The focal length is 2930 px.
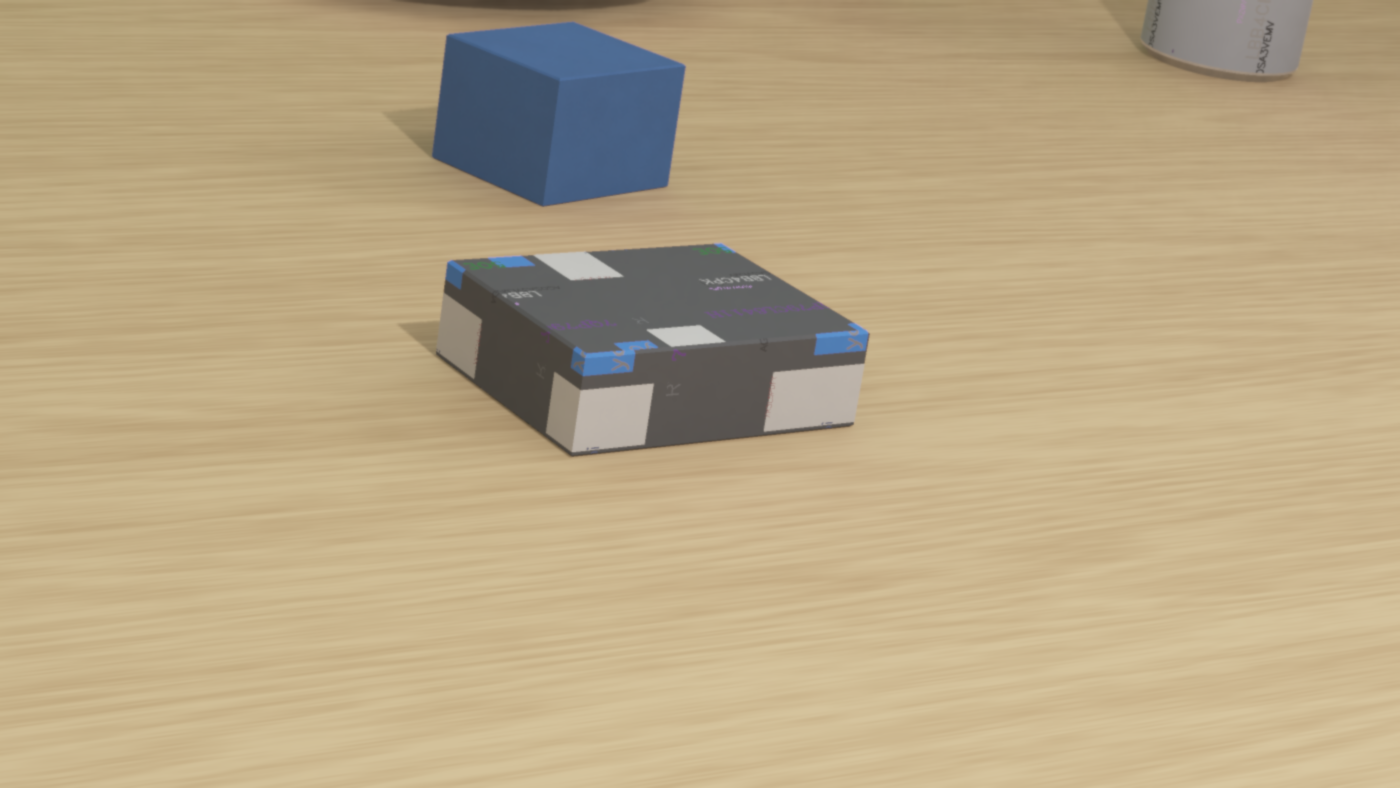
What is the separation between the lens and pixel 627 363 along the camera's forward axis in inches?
27.88

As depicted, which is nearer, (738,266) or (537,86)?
(738,266)

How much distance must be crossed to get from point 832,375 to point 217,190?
21.8 cm

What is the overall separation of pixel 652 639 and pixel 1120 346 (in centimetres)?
27.4

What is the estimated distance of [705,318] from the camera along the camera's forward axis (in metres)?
0.738

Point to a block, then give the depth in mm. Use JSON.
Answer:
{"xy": [557, 112], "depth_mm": 885}

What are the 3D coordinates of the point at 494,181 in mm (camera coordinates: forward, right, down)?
(908, -64, -66)

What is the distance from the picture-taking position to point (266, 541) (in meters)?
0.639

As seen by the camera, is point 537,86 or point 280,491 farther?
point 537,86

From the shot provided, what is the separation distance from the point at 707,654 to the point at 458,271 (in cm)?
16.7

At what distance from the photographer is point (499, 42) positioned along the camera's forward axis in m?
0.911

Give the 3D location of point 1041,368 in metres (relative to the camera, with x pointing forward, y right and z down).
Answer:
(0.824, 0.096, -0.007)

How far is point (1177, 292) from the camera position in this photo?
0.910m

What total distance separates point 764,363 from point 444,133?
0.734 feet

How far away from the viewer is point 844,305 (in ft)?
2.789

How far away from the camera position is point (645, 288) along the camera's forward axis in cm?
75.3

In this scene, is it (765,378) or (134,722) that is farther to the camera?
(765,378)

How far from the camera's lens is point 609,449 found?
71.5 cm
